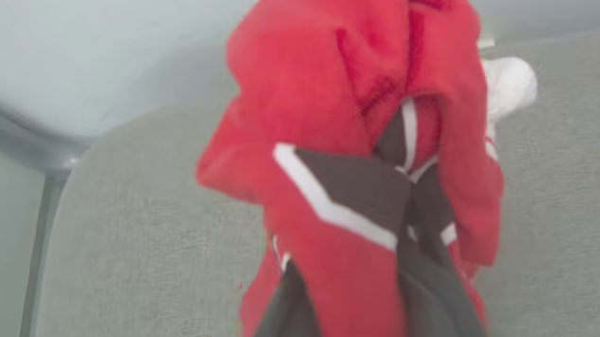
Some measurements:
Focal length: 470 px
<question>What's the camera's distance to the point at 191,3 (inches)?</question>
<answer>approximately 20.5 inches</answer>
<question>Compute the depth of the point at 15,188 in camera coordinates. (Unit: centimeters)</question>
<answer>approximately 70.5 centimeters</answer>
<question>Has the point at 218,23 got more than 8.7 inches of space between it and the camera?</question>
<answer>yes</answer>
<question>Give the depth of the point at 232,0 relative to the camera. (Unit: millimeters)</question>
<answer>approximately 515 millimeters</answer>
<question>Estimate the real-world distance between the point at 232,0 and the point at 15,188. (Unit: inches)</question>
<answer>approximately 16.5 inches</answer>
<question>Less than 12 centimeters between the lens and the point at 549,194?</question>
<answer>no</answer>
